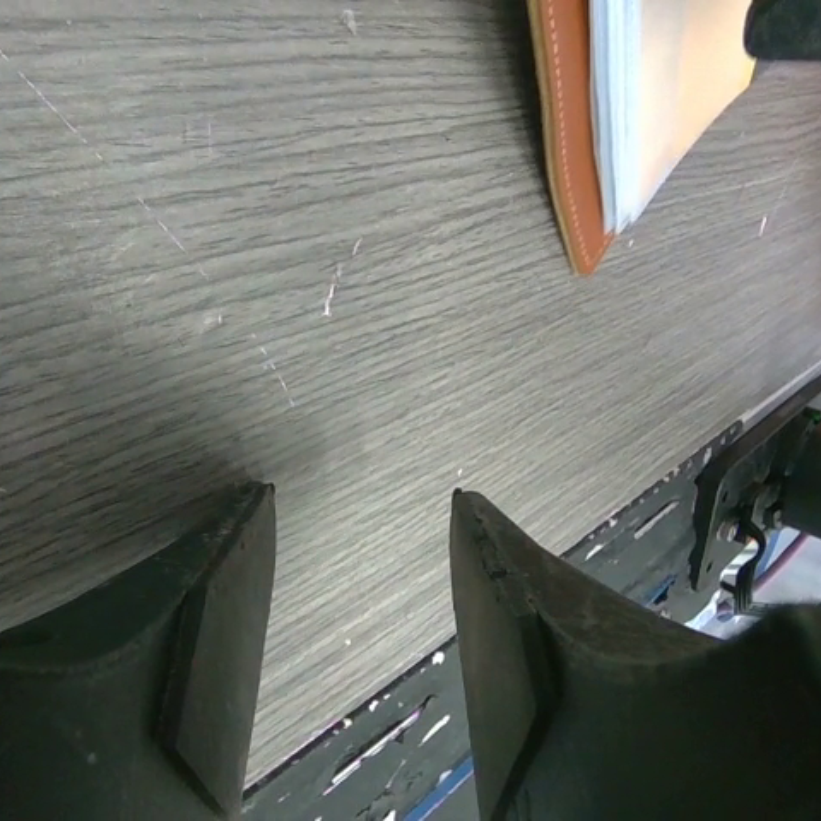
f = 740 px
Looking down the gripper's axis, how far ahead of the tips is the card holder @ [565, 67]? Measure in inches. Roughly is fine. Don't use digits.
Three inches.
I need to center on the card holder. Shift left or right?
Right.
